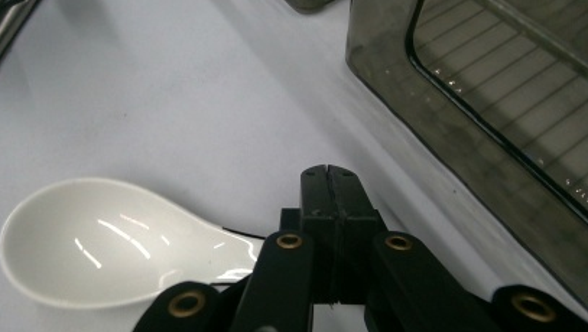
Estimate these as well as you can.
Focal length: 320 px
**Question:** How far apart, point to point, are the spot at pixel (x=499, y=117) and the spot at pixel (x=16, y=279) in cm? Return JSON.
**Answer:** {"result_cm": 18.0}

**Question:** Estimate the camera's range to the spot at pixel (x=16, y=279). Measure in cm. Return JSON.
**Answer:** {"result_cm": 9.3}

**Question:** Is the spot at pixel (x=442, y=243) farther from the camera than the spot at pixel (x=3, y=143)? Return JSON.
**Answer:** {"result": false}

**Question:** Identify the one closer to the camera: the spot at pixel (x=143, y=80) or the spot at pixel (x=325, y=250). Return JSON.
**Answer:** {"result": "spot at pixel (x=325, y=250)"}

**Question:** From where the camera stands, is the spot at pixel (x=499, y=117) or the spot at pixel (x=135, y=257) closer? Return JSON.
**Answer:** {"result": "spot at pixel (x=135, y=257)"}

**Question:** What's the spatial distance between the spot at pixel (x=3, y=143) and the spot at pixel (x=143, y=80) in cm? Return JSON.
**Answer:** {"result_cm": 6.8}

**Question:** Tell me how far it is between the spot at pixel (x=135, y=257) and the spot at pixel (x=325, y=250). Measure in cm. Return JSON.
**Answer:** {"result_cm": 6.1}

